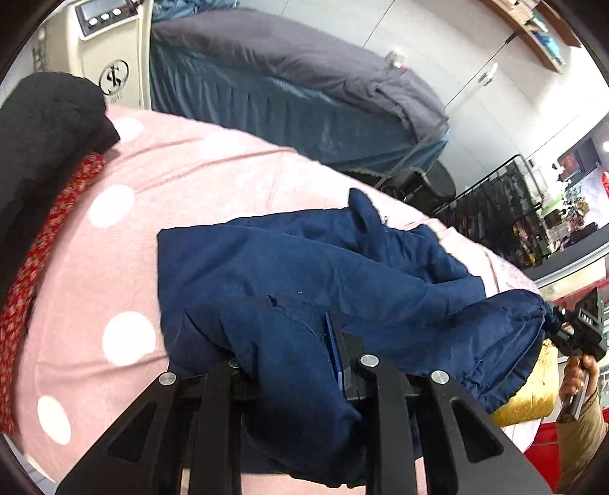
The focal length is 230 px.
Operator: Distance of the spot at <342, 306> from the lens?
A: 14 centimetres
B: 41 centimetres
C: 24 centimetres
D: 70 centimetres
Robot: C
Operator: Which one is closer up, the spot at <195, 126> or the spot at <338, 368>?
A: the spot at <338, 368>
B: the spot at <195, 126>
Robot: A
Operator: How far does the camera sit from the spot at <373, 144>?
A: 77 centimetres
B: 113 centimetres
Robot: A
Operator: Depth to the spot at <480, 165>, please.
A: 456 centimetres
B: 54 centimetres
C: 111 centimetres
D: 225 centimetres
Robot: C
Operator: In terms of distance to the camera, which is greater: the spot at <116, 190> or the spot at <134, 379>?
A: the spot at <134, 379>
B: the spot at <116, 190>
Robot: B
